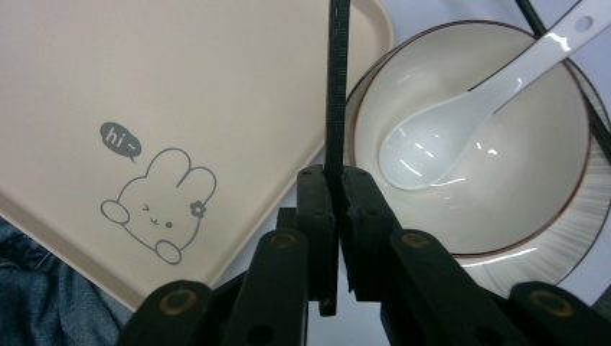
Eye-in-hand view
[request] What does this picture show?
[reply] It shows my black gripper above a beige tray with a bunny drawing and a pale bowl with a white spoon in it.
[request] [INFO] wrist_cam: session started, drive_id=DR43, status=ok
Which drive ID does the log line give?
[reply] The drive ID in the log line is DR43.
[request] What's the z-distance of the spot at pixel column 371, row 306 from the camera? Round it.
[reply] 23 centimeters
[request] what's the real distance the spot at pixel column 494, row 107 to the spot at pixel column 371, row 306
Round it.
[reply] 15 centimeters
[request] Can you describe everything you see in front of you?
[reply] A beige tray with a cartoon bunny and a speech bubble saying "hi~" is on the left, with some blue denim-like fabric at the lower left. On the right, a white spoon rests in a cream bowl with a brown rim, which sits on a plate or shallow dish. My black gripper is in the middle, with a dark, thin strip-like object between its fingers.
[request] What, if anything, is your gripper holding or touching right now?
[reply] My gripper is holding a dark, thin strip-like object between its fingers.
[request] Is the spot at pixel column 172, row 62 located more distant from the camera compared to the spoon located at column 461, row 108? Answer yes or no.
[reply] Yes
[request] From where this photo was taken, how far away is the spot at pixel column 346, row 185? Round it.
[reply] 9 centimeters
